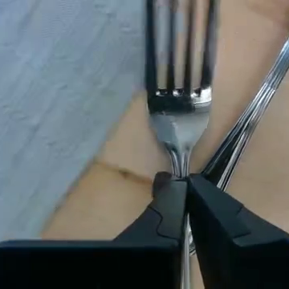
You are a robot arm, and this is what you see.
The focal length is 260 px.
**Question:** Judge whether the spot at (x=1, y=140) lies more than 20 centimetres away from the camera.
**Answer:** No.

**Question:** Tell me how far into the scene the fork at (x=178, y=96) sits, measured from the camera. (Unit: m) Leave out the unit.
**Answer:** 0.106

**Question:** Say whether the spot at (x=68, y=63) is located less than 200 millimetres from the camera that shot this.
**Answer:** Yes.

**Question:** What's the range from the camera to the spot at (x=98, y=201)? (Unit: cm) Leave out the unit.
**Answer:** 11.6

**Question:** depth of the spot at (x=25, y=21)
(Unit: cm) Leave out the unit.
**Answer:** 10.9

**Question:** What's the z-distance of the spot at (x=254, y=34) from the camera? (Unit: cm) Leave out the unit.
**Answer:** 10.3

